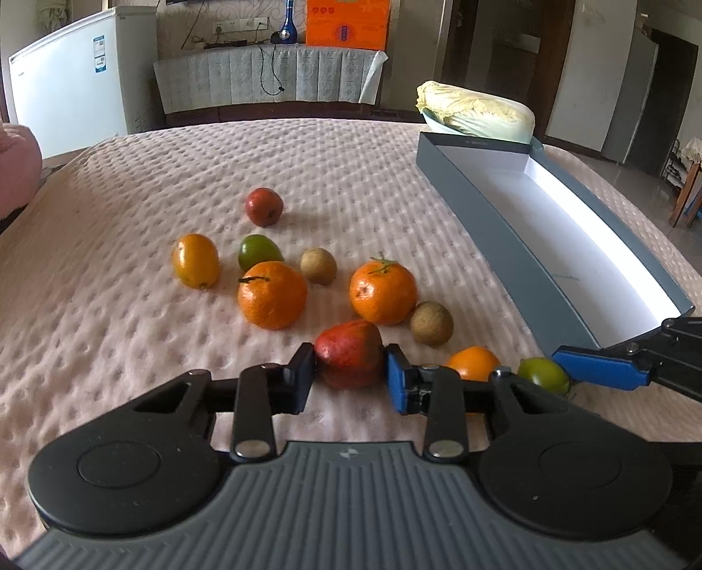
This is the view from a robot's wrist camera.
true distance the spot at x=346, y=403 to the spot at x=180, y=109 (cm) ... 189.9
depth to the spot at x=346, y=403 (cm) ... 15.7
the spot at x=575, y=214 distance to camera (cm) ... 32.0
